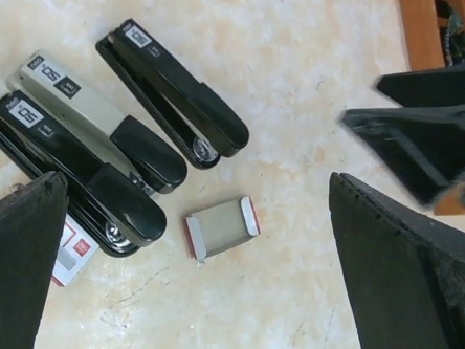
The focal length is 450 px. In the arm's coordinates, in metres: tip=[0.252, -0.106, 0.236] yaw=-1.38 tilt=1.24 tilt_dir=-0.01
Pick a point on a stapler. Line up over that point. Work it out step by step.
Stapler: pixel (203, 126)
Going straight down, the gripper lands at: (41, 234)
Error right in the picture ≈ 0.112 m
Error up in the picture ≈ 0.090 m
Picture right, in the arm's axes = (cos(yaw), sin(yaw)) = (cos(-1.38), sin(-1.38)) = (0.190, -0.982)
Picture up, in the arm's axes = (-sin(yaw), cos(yaw)) = (0.982, 0.190)
Move = error right * picture right + error up * picture up = 0.112 * (0.190, -0.982) + 0.090 * (0.982, 0.190) = (0.110, -0.093) m
Target = tip + move = (0.252, -0.106) + (0.110, -0.093) = (0.362, -0.199) m
Distance to move = sqrt(0.110^2 + (-0.093)^2) = 0.144 m
Lined up already (within 0.02 m)? 0.144 >= 0.02, so no
